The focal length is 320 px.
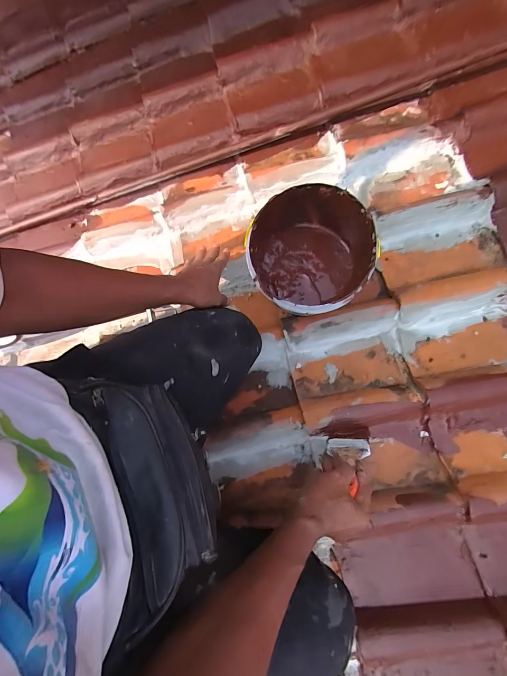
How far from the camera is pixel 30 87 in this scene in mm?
1119

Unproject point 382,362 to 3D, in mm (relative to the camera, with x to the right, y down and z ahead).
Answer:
(266, 51, 649)

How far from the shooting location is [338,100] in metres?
0.76

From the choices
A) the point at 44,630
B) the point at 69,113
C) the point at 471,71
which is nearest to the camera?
the point at 44,630

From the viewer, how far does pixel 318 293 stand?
610 mm

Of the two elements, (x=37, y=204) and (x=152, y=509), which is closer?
(x=152, y=509)

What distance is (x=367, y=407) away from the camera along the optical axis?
0.60 m

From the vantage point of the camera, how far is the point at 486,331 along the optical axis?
61.2 cm

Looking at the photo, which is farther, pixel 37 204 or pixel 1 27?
pixel 1 27

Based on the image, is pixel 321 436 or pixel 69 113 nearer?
pixel 321 436

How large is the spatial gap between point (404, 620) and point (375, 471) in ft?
0.76

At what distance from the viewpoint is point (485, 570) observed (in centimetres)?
53.3

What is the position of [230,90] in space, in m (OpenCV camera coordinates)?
(-0.063, -0.680, 0.865)

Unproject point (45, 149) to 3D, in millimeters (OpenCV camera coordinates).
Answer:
(-634, -576, 962)

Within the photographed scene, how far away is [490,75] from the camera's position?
0.72m

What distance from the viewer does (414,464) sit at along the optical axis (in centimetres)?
59.1

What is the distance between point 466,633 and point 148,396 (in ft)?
2.05

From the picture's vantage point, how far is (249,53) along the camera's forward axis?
0.84 metres

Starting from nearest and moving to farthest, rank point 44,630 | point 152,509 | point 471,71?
point 44,630 < point 152,509 < point 471,71

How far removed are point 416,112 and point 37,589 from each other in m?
1.02

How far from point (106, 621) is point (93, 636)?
1.0cm

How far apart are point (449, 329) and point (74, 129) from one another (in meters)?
1.14

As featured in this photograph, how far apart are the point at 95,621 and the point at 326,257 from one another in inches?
24.75
